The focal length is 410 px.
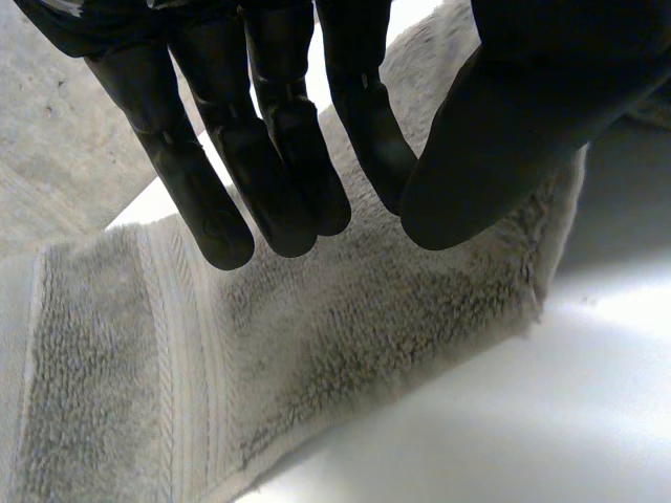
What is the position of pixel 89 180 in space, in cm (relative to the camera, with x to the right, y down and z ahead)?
(-34.2, -10.3, 56.7)

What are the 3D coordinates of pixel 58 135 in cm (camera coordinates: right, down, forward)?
(-36.9, -15.9, 54.1)

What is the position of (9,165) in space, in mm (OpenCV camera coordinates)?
(-402, -111, 502)

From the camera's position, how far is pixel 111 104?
59.0 cm

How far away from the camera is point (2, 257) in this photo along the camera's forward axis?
49.4 centimetres

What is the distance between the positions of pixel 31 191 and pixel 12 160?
4.1cm

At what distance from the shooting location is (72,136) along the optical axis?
0.553 meters

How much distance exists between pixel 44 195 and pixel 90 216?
0.192 feet

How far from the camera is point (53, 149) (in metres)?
0.537

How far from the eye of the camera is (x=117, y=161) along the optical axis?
595mm

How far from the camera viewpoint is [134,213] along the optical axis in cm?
53.1

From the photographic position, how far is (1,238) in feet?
1.621

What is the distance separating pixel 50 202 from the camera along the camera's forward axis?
53.3cm

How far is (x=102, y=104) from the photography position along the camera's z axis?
581mm
